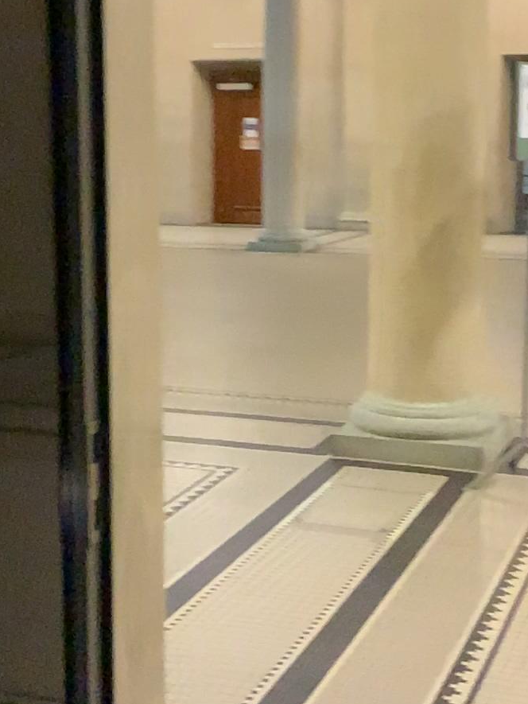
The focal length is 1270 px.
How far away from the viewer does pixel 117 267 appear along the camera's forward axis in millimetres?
2226

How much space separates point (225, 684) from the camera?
354cm

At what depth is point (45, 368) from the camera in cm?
176

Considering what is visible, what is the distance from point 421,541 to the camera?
4723mm

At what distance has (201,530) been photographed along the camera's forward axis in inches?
193

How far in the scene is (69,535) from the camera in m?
1.86

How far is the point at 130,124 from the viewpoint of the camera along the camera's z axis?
7.28 feet

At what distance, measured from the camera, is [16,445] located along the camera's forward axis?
68.3 inches
